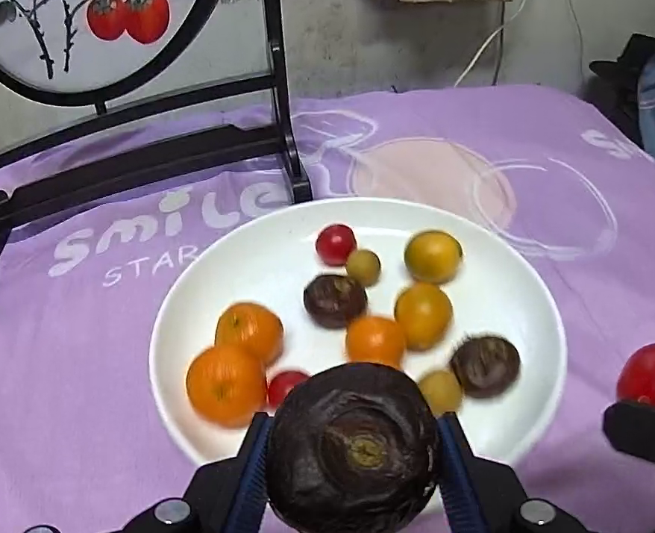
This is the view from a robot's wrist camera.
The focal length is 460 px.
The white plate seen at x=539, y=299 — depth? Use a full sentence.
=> The camera is separated from the white plate seen at x=539, y=299 by 279 mm.
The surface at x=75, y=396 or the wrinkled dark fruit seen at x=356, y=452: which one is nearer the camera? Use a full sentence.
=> Between the wrinkled dark fruit seen at x=356, y=452 and the surface at x=75, y=396, the nearer to the camera turns out to be the wrinkled dark fruit seen at x=356, y=452.
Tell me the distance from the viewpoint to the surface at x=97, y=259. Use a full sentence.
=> In camera coordinates, the surface at x=97, y=259 has a depth of 376 mm.
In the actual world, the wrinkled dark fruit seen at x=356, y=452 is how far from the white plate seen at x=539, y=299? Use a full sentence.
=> Between the wrinkled dark fruit seen at x=356, y=452 and the white plate seen at x=539, y=299, the distance is 224 mm.
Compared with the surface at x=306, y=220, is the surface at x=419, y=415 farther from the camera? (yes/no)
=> No
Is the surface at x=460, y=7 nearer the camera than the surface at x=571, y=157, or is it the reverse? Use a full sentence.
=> In the comparison between the surface at x=460, y=7 and the surface at x=571, y=157, the closer to the camera is the surface at x=571, y=157.
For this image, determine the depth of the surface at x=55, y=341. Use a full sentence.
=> Measured from the camera, the surface at x=55, y=341 is 309 mm away.
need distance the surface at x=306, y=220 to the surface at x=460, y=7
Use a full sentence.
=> The distance from the surface at x=306, y=220 to the surface at x=460, y=7 is 936 mm.
